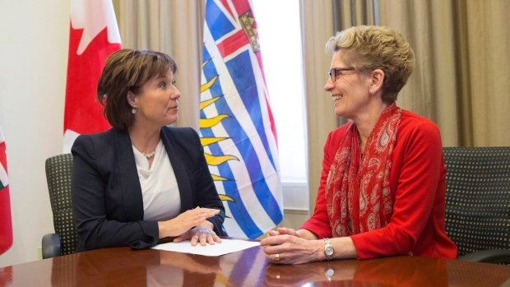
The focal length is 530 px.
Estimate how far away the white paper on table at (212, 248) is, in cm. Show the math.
Endpoints: (152, 248), (259, 243)
Actual size ≈ 35.7 cm
Apparent size = √((259 - 152)² + (248 - 243)²) = 107 px
Depth = focal length · actual size / apparent size = 530 · 35.7 / 107 = 176.8 cm
